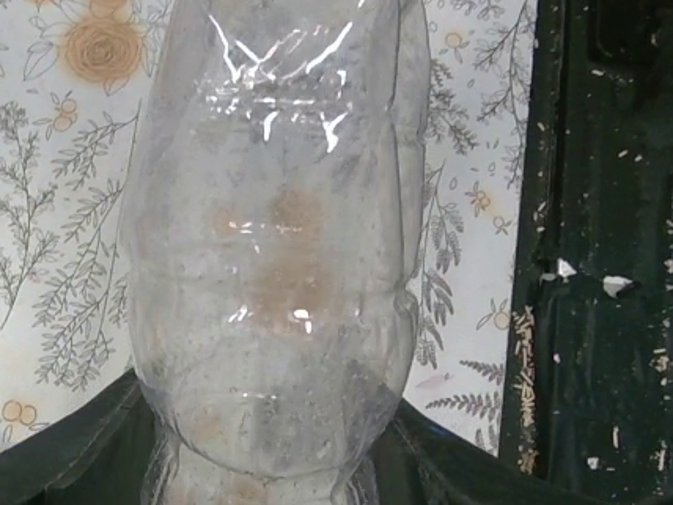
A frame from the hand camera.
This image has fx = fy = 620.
If you measured from the camera, would the surface at 558,409 or the surface at 601,21 be closer?
Answer:
The surface at 558,409 is nearer the lens.
Taking the surface at 459,400 as the closer one, how much farther is the surface at 467,13? Report lengths in inches.
Answer:
By about 2.7 in.
Judge whether the surface at 441,73 lies more than 19 in away from the camera.
Answer:
no
